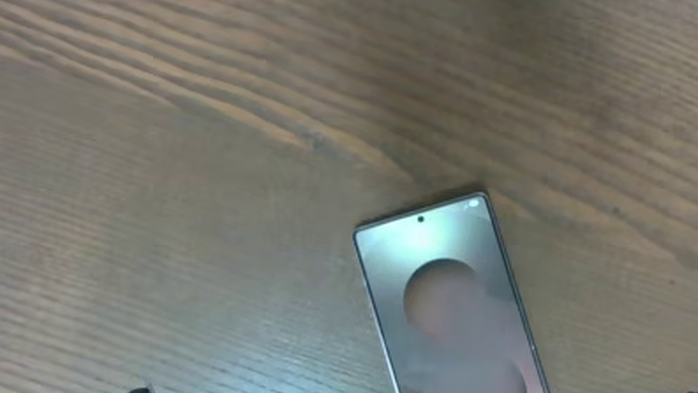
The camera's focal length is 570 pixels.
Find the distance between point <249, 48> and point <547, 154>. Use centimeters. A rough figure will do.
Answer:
about 18 centimeters
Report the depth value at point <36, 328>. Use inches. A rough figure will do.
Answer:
about 13 inches
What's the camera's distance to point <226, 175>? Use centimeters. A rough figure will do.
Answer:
about 33 centimeters
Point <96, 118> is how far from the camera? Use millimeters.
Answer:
about 341 millimeters
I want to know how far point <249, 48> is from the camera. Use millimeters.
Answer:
about 343 millimeters
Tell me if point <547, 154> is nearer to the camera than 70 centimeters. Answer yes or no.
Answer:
yes
